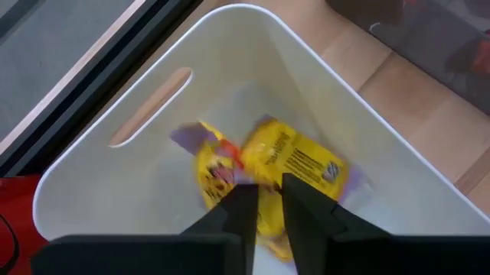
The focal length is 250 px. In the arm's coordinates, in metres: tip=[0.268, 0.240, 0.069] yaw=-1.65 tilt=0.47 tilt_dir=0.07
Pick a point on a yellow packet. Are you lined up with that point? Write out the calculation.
Yellow packet: at (295, 164)
Where the gripper would land: (269, 178)
Error right in the picture ~ 0.017 m
Error up in the picture ~ 0.008 m
Picture right, in the arm's axes = (cos(yaw), sin(yaw)) = (cos(-1.65), sin(-1.65)) = (-0.079, -0.997)
Picture up, in the arm's axes = (-sin(yaw), cos(yaw)) = (0.997, -0.079)
Move = error right * picture right + error up * picture up = 0.017 * (-0.079, -0.997) + 0.008 * (0.997, -0.079) = (0.007, -0.018) m
New position = tip + move = (0.268, 0.240) + (0.007, -0.018) = (0.275, 0.222) m
Distance to move = sqrt(0.007**2 + (-0.018)**2) = 0.019 m
Lined up (within 0.02 m)? 0.019 < 0.02, so yes
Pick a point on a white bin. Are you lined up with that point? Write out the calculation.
White bin: at (230, 46)
Where the gripper would land: (269, 178)
Error right in the picture ~ -0.018 m
Error up in the picture ~ 0.068 m
Picture right, in the arm's axes = (cos(yaw), sin(yaw)) = (cos(-1.65), sin(-1.65)) = (-0.079, -0.997)
Picture up, in the arm's axes = (-sin(yaw), cos(yaw)) = (0.997, -0.079)
Move = error right * picture right + error up * picture up = -0.018 * (-0.079, -0.997) + 0.068 * (0.997, -0.079) = (0.069, 0.013) m
New position = tip + move = (0.268, 0.240) + (0.069, 0.013) = (0.337, 0.253) m
Distance to move = sqrt(0.069**2 + 0.013**2) = 0.070 m
Lined up (within 0.02 m)? 0.070 >= 0.02, so no
